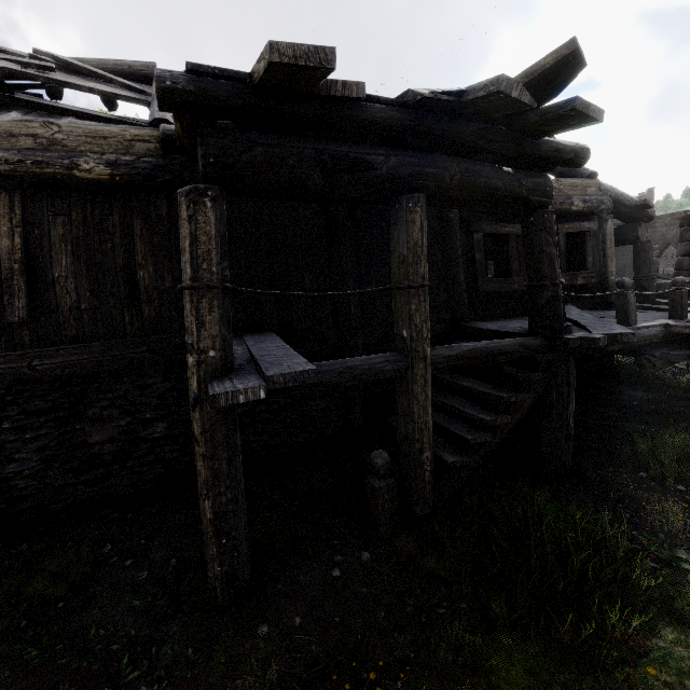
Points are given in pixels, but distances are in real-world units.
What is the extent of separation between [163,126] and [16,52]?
498 centimetres

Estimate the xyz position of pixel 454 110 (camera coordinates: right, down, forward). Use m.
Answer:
(1.17, -2.51, 3.69)

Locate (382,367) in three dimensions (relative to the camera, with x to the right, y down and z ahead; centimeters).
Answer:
(42, 25, 394)

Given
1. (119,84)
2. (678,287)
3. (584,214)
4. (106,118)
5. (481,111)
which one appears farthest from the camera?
(584,214)

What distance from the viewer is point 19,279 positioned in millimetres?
4355

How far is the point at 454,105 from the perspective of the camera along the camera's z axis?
3.53 metres

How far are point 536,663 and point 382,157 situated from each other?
4.73 m

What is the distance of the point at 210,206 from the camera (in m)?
3.14

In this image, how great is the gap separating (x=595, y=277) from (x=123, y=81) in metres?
11.2

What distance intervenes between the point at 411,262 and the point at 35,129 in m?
5.03

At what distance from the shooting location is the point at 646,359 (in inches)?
225

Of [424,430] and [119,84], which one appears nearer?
[424,430]

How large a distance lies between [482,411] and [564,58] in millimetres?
3988

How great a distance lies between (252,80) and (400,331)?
2779 millimetres

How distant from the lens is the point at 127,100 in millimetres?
5945

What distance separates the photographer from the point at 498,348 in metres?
4.55

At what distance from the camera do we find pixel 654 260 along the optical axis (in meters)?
24.4

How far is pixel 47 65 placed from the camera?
578cm

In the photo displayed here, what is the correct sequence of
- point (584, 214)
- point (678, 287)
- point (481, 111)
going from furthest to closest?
1. point (584, 214)
2. point (678, 287)
3. point (481, 111)

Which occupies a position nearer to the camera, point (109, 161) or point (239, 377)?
point (239, 377)

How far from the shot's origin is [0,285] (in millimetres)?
4355

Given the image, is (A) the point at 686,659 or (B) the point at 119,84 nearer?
(A) the point at 686,659

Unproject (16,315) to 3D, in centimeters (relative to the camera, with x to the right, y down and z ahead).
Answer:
(-412, -37, 433)
